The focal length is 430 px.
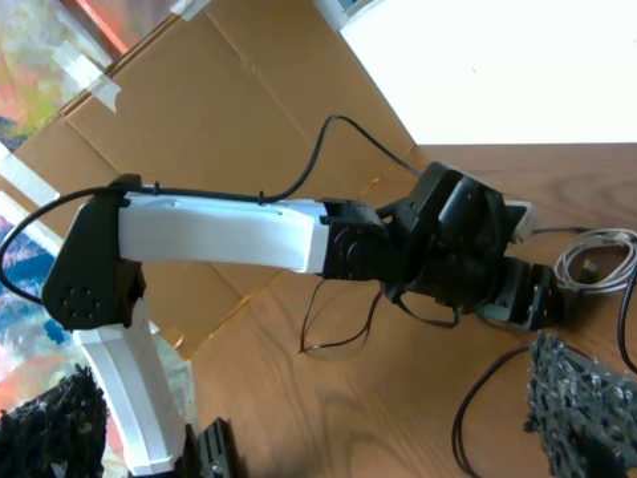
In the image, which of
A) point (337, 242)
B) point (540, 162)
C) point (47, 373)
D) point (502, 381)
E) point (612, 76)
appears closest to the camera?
point (337, 242)

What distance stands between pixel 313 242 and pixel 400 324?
334mm

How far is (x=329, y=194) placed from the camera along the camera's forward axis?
1.092 meters

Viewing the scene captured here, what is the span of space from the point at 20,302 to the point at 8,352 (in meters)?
0.125

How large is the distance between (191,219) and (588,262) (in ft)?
1.483

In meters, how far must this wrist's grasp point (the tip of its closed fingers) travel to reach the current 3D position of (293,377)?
0.651

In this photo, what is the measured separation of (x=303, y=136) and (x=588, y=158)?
0.597 metres

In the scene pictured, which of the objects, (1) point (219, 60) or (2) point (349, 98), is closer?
(1) point (219, 60)

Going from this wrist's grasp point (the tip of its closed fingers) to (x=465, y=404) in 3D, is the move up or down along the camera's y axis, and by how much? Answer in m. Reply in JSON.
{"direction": "down", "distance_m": 0.146}

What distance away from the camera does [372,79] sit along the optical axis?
106.4 cm

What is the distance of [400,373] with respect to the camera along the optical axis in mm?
574

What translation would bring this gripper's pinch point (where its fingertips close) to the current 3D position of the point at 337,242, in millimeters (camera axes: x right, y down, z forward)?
(20, -32, 276)

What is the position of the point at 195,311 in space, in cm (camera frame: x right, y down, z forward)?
(-30.4, 17.9, 105.3)

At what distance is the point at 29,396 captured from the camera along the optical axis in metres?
0.977

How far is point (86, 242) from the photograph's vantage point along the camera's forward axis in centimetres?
32.6

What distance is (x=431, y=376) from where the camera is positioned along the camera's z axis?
539 mm

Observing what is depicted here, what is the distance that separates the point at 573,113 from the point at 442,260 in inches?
17.16

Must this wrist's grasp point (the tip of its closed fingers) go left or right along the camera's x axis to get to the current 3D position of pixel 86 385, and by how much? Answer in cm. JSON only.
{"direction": "left", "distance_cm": 4.5}

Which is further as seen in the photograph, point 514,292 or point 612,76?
point 612,76

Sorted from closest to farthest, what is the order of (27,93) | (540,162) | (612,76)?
(612,76) < (540,162) < (27,93)

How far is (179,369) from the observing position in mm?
1062

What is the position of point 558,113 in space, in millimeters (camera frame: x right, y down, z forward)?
(378, -199, 693)

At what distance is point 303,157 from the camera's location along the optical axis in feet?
3.446

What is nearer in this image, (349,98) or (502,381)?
(502,381)

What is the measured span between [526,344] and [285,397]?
0.375 metres

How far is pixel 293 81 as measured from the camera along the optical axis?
1.004 meters

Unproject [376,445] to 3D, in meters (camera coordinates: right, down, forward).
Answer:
(0.068, 0.245, 0.513)
